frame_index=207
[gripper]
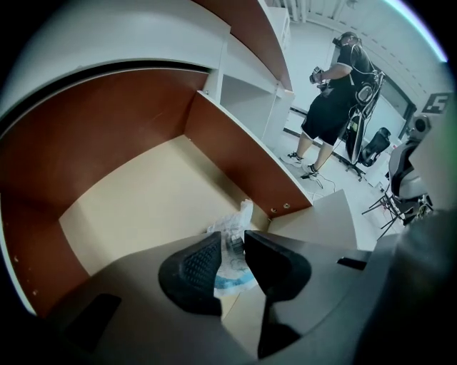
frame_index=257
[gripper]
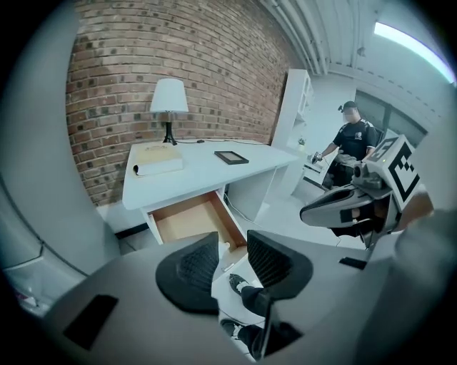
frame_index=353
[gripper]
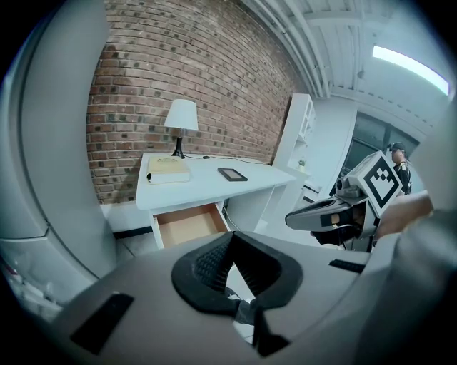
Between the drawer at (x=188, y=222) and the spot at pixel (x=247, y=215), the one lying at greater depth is the spot at pixel (x=247, y=215).
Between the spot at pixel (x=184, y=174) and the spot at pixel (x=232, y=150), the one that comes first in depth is the spot at pixel (x=184, y=174).
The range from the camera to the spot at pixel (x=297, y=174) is 145.0 cm.
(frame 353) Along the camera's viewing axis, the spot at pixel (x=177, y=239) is 42.5 cm out.
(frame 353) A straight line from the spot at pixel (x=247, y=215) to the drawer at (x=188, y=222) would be 70.4 cm long.
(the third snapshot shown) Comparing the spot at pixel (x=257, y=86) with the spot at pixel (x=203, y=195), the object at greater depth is the spot at pixel (x=257, y=86).
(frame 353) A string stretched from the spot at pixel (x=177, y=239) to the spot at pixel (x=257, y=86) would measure 150.7 cm.
